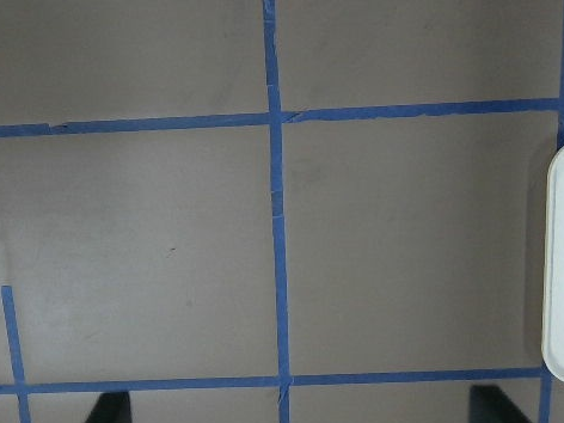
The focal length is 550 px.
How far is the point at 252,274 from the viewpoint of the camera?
49.0 centimetres

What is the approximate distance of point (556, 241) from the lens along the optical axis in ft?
1.586

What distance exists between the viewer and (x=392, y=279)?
0.492m

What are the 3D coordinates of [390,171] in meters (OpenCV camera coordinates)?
(0.091, -0.034, 0.470)

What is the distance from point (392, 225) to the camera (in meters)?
0.481

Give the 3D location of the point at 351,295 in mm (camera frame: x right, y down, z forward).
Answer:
(62, 75, 495)

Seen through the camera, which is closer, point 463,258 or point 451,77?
point 451,77

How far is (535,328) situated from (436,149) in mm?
186

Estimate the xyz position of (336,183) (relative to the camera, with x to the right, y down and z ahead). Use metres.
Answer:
(0.046, -0.024, 0.472)

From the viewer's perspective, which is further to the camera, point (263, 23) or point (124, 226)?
point (124, 226)

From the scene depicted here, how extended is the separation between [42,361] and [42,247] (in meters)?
0.110

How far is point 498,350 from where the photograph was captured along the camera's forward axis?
50.8 cm

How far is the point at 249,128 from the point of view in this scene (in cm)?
46.0

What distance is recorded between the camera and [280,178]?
1.543 feet

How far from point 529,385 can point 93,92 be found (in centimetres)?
46.6

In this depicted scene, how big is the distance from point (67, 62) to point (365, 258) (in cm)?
30.1

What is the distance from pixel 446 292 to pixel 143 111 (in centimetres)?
30.5

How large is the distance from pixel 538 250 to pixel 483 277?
0.052m

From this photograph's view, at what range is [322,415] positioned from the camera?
52.1 centimetres

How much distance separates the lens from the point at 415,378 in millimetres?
513

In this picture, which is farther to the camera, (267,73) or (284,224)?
(284,224)
